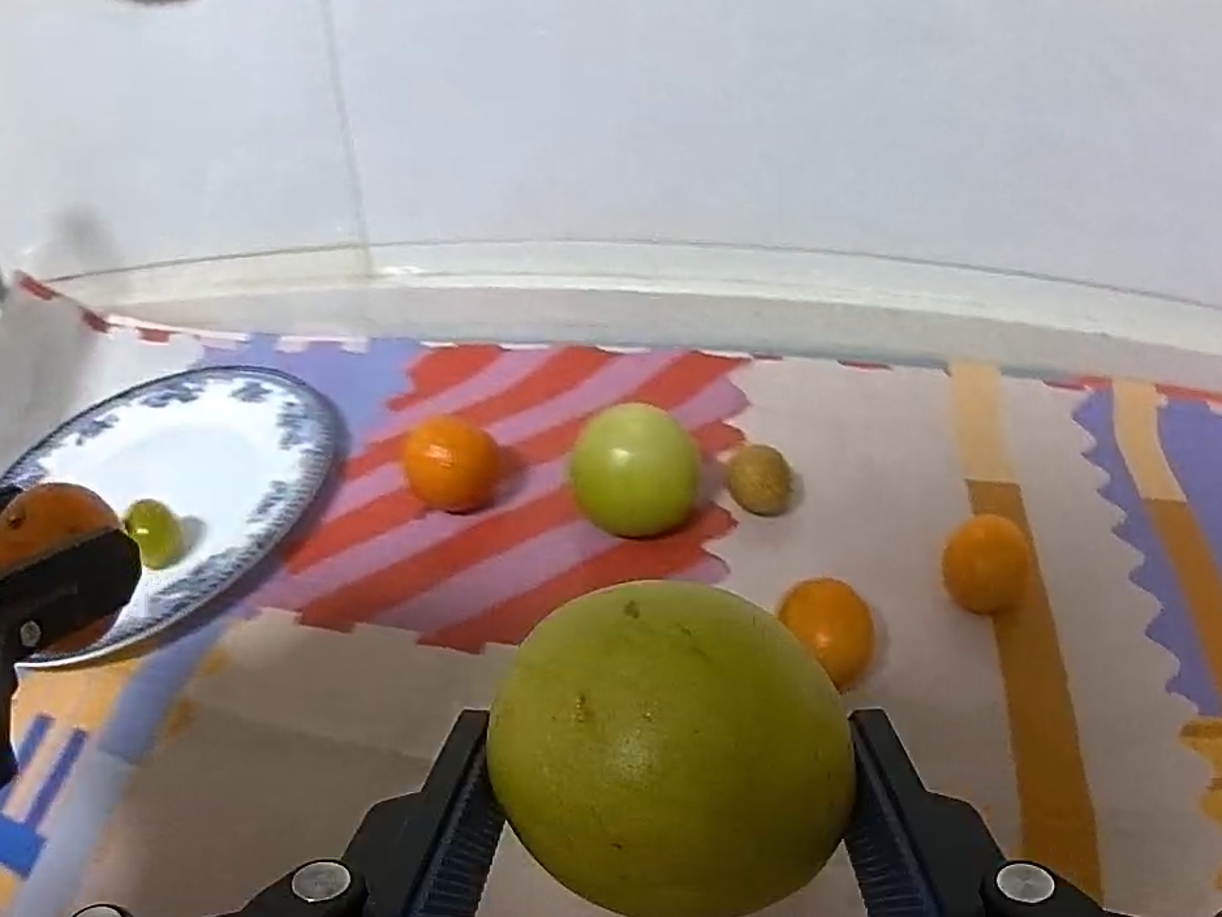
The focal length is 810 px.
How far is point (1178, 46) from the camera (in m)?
0.262
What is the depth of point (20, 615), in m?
0.114
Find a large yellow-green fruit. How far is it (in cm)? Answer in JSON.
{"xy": [670, 753], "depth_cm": 9.1}
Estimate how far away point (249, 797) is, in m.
0.218
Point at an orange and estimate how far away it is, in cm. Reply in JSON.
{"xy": [822, 612], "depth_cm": 24.2}
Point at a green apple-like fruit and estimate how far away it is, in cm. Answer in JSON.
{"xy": [633, 470], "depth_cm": 28.9}
